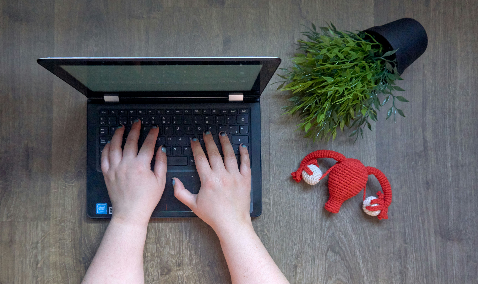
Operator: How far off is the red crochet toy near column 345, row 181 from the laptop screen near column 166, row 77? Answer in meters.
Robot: 0.310 m.
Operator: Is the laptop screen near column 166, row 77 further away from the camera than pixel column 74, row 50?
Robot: No.
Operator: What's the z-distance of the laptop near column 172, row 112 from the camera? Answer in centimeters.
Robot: 53.0 cm.
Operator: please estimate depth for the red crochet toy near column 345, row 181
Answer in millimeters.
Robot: 518 mm.
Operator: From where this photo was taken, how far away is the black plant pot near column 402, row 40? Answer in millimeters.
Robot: 489 mm.
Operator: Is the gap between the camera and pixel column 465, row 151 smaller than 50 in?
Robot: Yes.
